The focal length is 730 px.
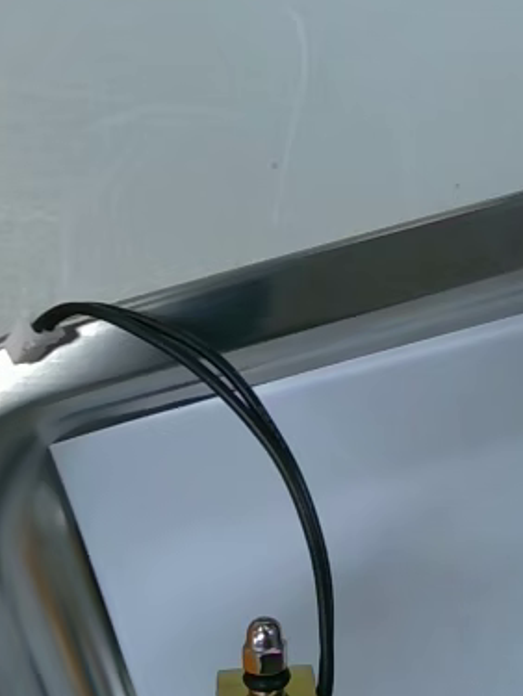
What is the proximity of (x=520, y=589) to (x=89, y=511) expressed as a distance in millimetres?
93

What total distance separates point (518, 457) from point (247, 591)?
0.208 ft

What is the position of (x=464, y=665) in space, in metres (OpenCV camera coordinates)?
(0.044, 0.069, 0.152)

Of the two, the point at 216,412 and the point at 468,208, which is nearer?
the point at 468,208

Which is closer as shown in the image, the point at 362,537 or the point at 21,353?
the point at 21,353

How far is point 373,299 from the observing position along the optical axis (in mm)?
119

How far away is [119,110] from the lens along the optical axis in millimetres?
145

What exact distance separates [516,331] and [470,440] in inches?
0.96

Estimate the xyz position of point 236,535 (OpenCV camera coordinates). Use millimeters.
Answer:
(-5, 38, 147)

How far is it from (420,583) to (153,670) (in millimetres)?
59

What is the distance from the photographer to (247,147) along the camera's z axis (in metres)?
0.147

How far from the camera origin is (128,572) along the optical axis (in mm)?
146

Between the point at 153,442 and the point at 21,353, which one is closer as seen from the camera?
the point at 21,353

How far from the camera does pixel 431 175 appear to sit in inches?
5.88

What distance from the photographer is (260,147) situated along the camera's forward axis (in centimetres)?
14.7

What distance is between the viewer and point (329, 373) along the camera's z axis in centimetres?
14.6

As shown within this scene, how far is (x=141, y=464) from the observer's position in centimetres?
14.4
